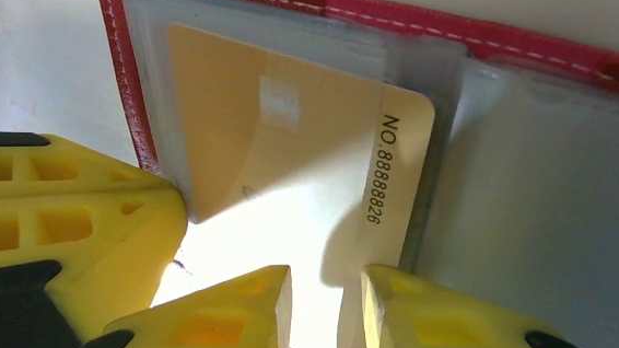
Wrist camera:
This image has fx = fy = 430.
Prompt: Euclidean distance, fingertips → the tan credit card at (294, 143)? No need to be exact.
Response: 3 cm

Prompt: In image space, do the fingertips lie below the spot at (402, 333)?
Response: no

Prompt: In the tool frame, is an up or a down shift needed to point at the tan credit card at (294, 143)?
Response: up

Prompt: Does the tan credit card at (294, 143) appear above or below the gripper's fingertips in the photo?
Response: above

